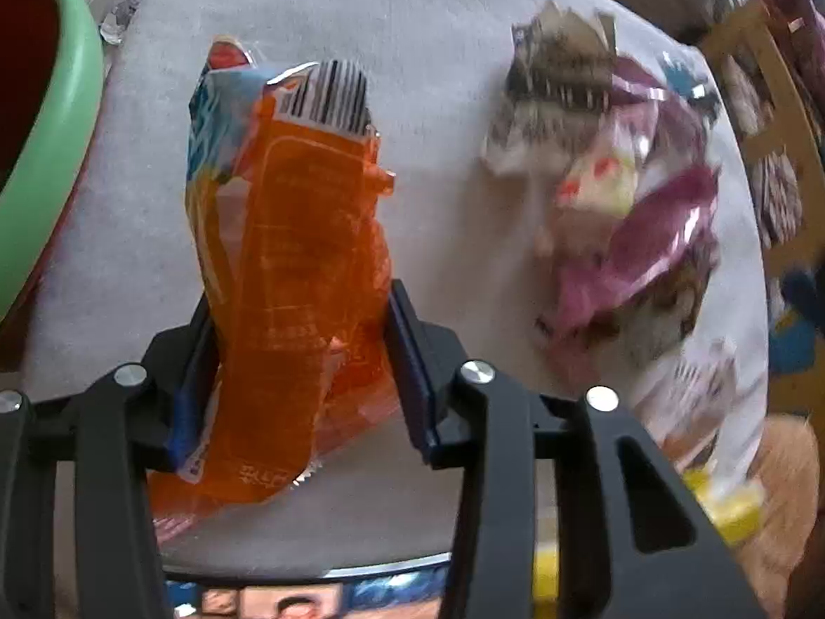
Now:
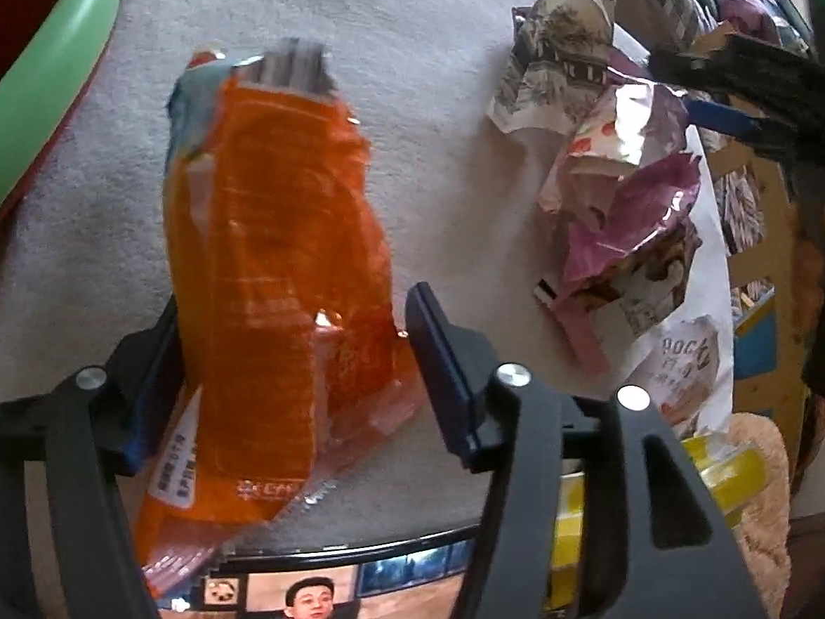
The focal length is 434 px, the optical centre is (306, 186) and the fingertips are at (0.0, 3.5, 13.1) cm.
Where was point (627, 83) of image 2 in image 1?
[630, 102]
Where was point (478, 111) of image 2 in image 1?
[471, 149]
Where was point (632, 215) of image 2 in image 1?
[640, 243]
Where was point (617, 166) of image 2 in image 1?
[609, 208]
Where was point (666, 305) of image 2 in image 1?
[673, 338]
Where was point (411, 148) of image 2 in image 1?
[396, 199]
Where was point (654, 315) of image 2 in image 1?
[658, 350]
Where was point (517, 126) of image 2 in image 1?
[508, 168]
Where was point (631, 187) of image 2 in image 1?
[642, 210]
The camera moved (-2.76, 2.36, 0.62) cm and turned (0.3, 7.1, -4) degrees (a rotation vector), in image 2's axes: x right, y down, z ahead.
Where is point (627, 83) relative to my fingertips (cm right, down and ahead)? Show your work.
Match in image 1: (630, 102)
Lens distortion: too large to triangulate
Depth by eye ≈ 15.5 cm
Right of the camera ≈ 14.8 cm
Down from the camera ≈ -4.7 cm
From the fingertips = (right, down, depth) − fingertips = (14.8, -4.7, 15.5) − (0.0, 3.5, 13.1) = (14.8, -8.2, 2.4) cm
If I closed now, would that point be between the fingertips? no
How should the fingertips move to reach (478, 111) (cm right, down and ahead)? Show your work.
Match in image 1: (471, 149)
Lens distortion: small
Corrected for the turn = (471, 149) rotated by (-0.3, -7.1, 4) degrees = (414, 162)
Parallax in x = 414 − 478 = -64 px
Pixels from centre = 414 − 306 = 108 px
Depth = (focal length × move right − pixels from centre × move ahead) ÷ parallax = (434 × (-2.76) − 108 × 0.62) ÷ (-64) = (-1197.84 − 66.96) ÷ (-64) = -1264.8 ÷ (-64) = 19.8 cm
Right of the camera ≈ 8.4 cm
Down from the camera ≈ -3.6 cm
From the fingertips = (right, down, depth) − fingertips = (8.4, -3.6, 19.8) − (0.0, 3.5, 13.1) = (8.4, -7.1, 6.7) cm
If I closed now, would that point be between the fingertips? no
